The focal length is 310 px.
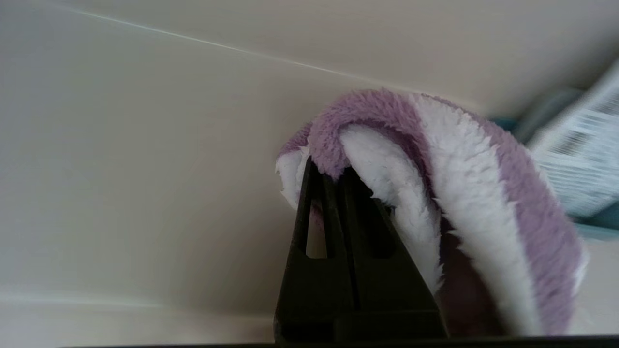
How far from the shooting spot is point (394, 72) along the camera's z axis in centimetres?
17.1

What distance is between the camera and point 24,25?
115mm

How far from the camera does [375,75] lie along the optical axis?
0.166 m
